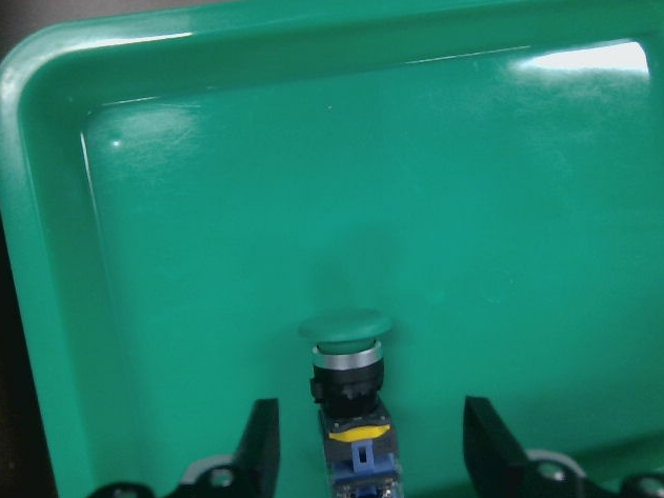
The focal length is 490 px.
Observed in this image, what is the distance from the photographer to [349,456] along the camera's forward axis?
0.19 metres

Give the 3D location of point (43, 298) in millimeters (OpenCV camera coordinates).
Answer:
(-110, 19, 187)

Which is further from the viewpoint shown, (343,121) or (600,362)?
(600,362)

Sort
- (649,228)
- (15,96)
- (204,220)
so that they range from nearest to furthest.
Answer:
(15,96) → (204,220) → (649,228)

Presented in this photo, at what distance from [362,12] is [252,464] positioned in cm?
16.1

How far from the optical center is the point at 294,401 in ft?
0.74

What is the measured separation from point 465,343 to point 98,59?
0.20 metres

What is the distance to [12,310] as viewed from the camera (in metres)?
0.21

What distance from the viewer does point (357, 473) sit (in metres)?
0.19

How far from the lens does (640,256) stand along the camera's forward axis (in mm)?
239

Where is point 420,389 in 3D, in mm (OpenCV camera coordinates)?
(42, 67, 231)

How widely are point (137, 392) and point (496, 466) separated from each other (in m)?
0.16

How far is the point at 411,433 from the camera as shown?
0.23m

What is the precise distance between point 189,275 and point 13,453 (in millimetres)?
108

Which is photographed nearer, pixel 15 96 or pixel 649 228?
pixel 15 96

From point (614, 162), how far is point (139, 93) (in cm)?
22.1

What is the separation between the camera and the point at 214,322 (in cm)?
22.0

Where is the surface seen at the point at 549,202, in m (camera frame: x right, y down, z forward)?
(0.105, -0.022, 0.232)

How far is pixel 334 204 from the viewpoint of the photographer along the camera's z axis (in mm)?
222

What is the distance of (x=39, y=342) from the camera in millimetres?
187

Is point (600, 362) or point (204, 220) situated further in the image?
point (600, 362)

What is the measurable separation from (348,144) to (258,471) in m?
0.15

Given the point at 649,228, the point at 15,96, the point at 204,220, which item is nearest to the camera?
the point at 15,96
